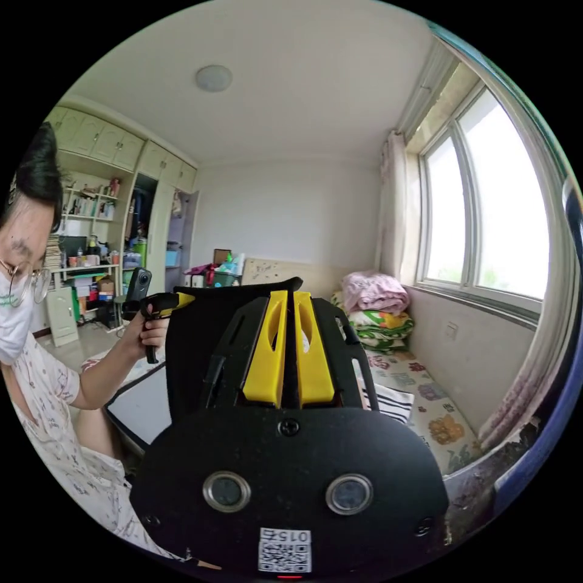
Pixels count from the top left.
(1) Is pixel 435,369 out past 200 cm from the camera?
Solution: Nope.
